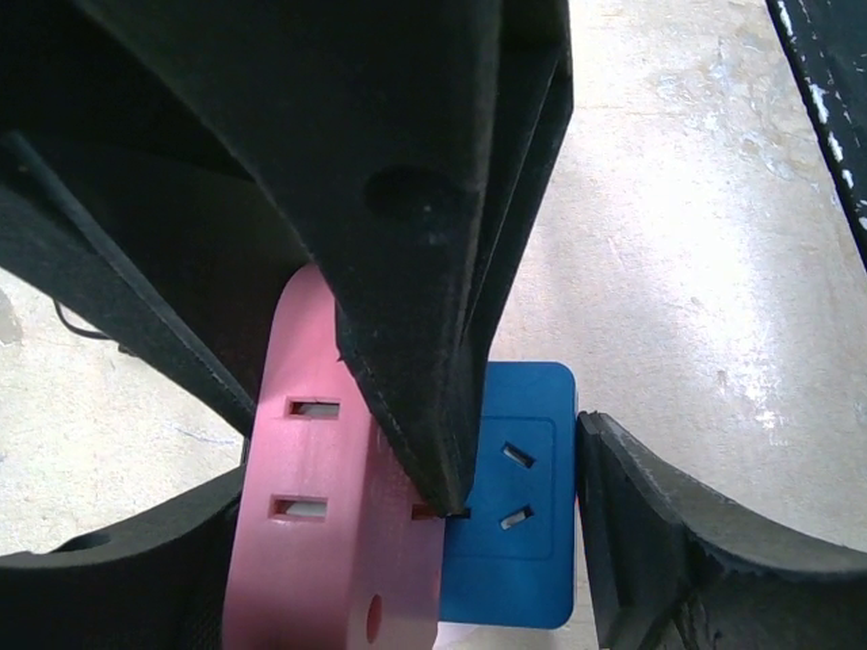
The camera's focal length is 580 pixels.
A point further along the ray from the blue socket block at (507, 569) past the pink block at (335, 565) lies on which side of the pink block at (335, 565), left or right? Format: JSON
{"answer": "left"}
Which of the pink block at (335, 565) or the blue socket block at (507, 569) would a ball rolled straight from the camera at constant speed hit first, if aimed at each in turn? Format: JSON
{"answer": "the pink block"}
If the image were rotated by 180 degrees, would the pink block at (335, 565) lie to the left or right of the blue socket block at (507, 569)? Format: JSON
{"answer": "right"}
